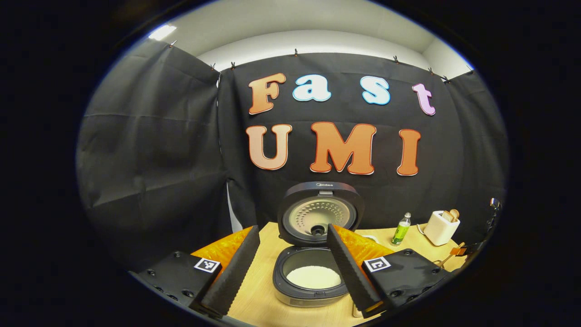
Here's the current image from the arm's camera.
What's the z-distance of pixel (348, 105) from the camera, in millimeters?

728 millimeters

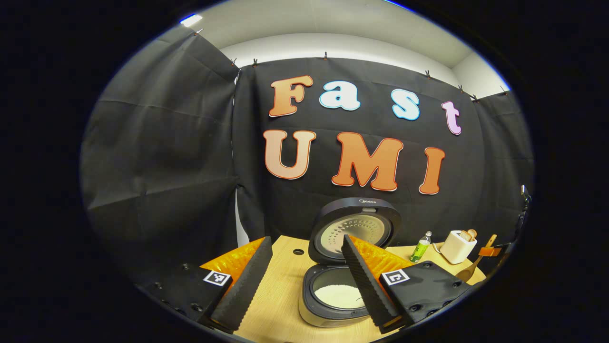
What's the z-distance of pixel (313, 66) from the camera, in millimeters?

776 millimeters

